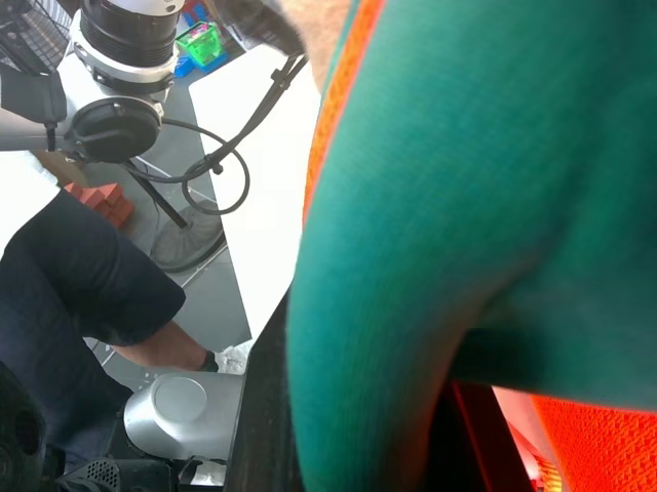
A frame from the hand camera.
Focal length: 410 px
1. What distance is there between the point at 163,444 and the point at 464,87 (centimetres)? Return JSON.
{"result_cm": 41.1}
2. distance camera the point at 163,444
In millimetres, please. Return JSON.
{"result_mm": 367}
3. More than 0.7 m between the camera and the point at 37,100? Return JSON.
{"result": false}
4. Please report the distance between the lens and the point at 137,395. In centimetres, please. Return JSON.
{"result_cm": 40.3}
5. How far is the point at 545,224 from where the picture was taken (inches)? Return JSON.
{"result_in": 2.1}
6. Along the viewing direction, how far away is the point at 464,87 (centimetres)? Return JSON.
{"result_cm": 4.7}
